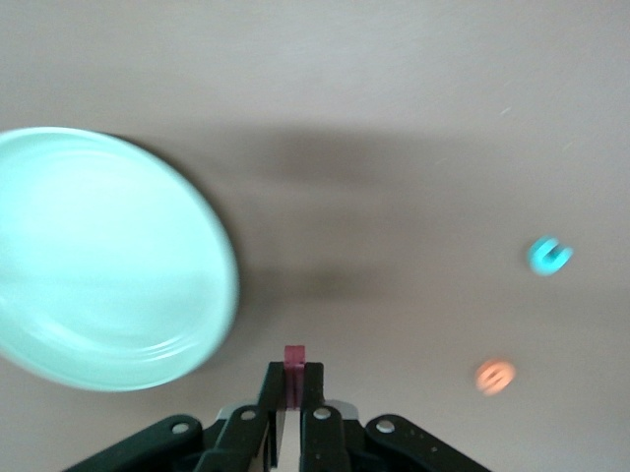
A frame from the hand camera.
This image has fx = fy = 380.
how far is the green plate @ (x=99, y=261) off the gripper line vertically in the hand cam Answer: Up 3.7 cm.
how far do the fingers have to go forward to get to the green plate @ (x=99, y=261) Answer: About 11.6 cm.
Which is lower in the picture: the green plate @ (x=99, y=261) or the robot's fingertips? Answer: The robot's fingertips.
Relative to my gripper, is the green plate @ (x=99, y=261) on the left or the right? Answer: Left.
